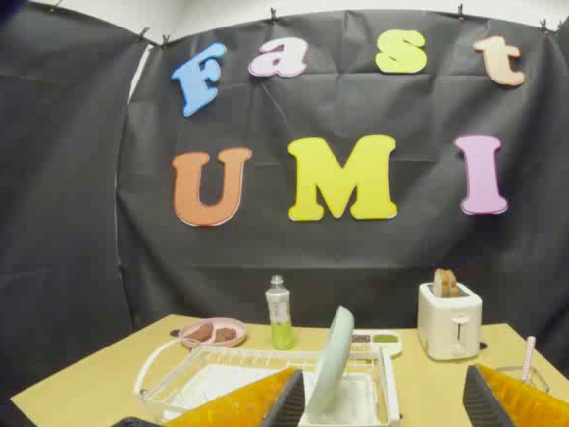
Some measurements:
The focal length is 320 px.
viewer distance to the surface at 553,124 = 789 mm
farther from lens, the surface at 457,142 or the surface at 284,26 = the surface at 284,26
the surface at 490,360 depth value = 518 mm
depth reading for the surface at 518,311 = 806 mm
